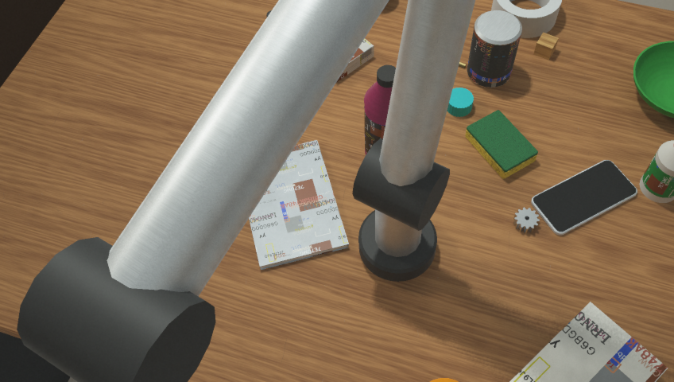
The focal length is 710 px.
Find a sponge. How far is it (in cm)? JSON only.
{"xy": [501, 144], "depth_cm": 109.2}
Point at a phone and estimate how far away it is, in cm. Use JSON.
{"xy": [583, 196], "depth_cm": 105.7}
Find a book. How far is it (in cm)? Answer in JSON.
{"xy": [298, 212], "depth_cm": 106.0}
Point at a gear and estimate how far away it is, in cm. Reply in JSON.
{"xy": [525, 220], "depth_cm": 103.2}
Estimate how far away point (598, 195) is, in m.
1.058
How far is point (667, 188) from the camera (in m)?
1.022
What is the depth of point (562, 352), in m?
0.911
